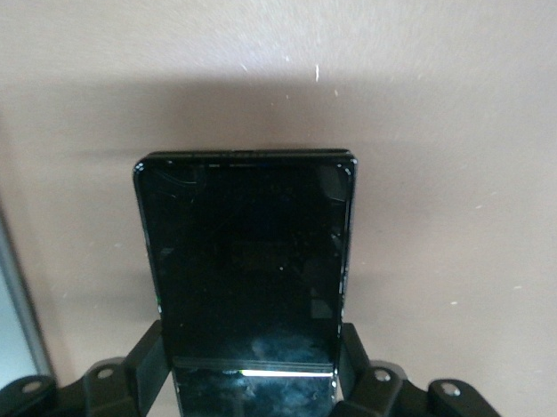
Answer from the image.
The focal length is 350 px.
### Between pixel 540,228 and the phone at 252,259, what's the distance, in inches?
6 inches.

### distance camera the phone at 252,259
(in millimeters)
123 millimeters.

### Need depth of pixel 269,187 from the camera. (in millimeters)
113 millimeters.

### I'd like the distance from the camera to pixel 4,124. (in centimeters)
14 centimeters.

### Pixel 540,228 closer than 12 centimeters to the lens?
No.

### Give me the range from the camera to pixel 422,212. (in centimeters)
16 centimeters.

